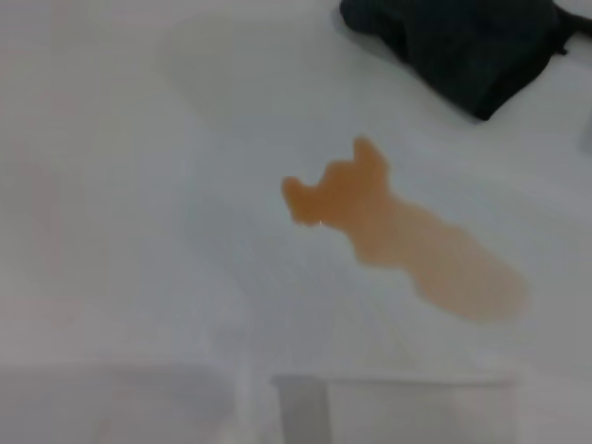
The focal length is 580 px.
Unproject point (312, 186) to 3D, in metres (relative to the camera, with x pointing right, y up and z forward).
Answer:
(0.008, 0.017, 0.271)

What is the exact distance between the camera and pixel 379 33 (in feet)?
1.01

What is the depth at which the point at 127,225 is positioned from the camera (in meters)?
0.25

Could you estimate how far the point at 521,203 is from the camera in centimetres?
28.8

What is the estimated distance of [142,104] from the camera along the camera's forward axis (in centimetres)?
27.4

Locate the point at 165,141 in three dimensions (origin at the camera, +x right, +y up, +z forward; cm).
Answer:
(-6.1, 3.8, 26.8)

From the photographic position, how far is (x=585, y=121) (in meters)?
0.32

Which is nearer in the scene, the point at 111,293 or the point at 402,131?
the point at 111,293

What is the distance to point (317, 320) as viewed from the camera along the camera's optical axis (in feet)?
0.80

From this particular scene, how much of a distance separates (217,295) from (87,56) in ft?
0.44

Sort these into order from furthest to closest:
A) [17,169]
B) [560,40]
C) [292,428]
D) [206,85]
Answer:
[560,40]
[206,85]
[17,169]
[292,428]

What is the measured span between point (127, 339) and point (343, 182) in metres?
0.12

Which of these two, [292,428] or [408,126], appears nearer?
[292,428]

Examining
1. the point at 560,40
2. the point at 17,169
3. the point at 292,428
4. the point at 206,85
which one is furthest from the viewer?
the point at 560,40

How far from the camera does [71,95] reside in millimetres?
270

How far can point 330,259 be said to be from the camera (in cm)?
25.8

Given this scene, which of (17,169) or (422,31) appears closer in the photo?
(17,169)

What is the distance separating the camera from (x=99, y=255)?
9.48 inches

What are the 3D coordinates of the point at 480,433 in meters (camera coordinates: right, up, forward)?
(0.075, -0.086, 0.237)

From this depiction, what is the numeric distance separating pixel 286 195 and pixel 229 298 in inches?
2.21

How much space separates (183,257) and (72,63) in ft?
0.37

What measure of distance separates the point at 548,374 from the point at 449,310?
0.162ft

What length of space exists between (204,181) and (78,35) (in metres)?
0.10
